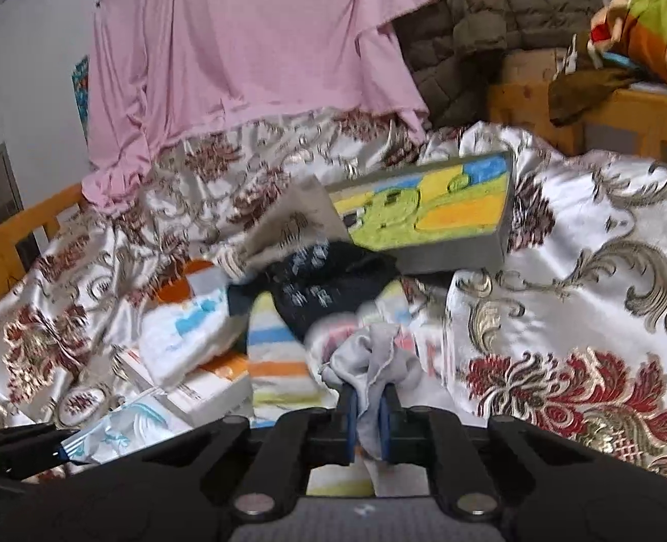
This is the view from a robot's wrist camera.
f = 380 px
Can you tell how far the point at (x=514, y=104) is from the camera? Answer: 0.640 meters
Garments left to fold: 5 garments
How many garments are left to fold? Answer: 5 garments
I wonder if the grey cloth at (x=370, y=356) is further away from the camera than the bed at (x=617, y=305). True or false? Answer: False
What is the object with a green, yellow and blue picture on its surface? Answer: A rectangular box
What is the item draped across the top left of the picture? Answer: A pink cloth
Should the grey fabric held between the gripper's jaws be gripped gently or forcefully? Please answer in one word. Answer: Gently
